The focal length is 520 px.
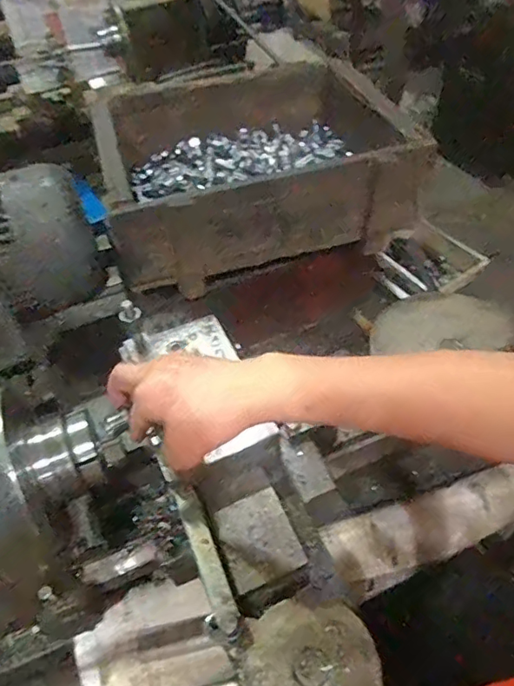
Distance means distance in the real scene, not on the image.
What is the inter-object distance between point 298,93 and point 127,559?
0.73m

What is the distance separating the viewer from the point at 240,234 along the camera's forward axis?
649 mm

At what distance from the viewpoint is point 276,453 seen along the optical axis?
0.54 m

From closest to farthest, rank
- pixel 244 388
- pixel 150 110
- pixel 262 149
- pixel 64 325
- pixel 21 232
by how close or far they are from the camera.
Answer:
pixel 244 388, pixel 21 232, pixel 64 325, pixel 262 149, pixel 150 110

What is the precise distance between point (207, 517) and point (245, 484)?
4.8cm

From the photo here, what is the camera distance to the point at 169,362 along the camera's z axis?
0.40 metres

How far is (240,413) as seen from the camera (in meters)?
0.36

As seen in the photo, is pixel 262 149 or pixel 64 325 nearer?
pixel 64 325

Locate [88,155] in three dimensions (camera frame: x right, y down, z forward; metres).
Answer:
(-0.374, -0.414, 1.161)

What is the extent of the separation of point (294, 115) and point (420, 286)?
0.35m

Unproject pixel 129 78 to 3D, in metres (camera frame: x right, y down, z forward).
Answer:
(-0.307, -0.637, 1.265)

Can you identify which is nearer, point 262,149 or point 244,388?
point 244,388

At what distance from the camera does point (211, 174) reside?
73.2cm

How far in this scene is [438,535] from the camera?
61.7cm

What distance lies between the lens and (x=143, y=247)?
667mm

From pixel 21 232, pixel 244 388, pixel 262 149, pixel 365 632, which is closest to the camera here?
pixel 244 388

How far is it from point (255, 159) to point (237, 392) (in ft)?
1.56

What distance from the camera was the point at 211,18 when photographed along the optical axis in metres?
1.17

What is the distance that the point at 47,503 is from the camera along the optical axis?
0.43 metres

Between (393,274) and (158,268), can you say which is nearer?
(158,268)

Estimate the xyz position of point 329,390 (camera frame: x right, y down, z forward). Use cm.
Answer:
(4.9, 3.2, 35.4)

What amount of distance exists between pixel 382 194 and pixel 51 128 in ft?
2.71

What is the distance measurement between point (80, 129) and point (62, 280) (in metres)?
0.64
